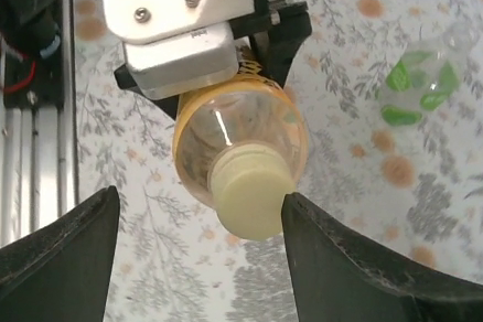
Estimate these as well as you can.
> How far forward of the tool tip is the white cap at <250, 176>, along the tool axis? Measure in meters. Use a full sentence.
Projected onto the approach axis, the distance from the fingertips to the white cap at <250, 176> comes to 0.006 m.
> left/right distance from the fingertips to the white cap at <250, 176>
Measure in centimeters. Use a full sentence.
The arm's lateral step to align the jaws with the white cap at <250, 176> is 1.7 cm right.
